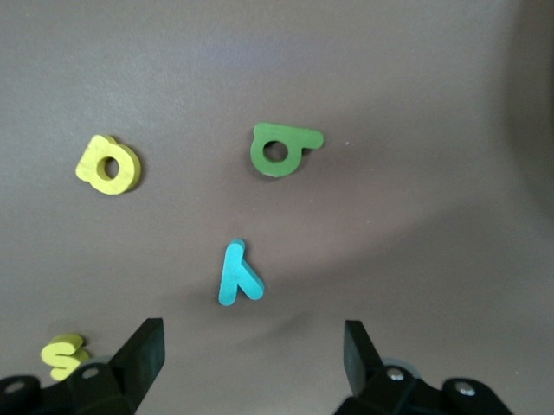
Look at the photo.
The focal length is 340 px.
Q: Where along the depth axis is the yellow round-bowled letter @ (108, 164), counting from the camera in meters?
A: 0.163 m.
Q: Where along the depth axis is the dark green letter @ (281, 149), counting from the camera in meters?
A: 0.162 m.
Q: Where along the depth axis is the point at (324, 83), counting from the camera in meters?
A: 0.155 m.
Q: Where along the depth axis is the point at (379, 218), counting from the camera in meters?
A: 0.170 m.
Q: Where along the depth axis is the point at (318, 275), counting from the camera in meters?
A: 0.177 m.
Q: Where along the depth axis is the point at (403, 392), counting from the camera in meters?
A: 0.099 m.
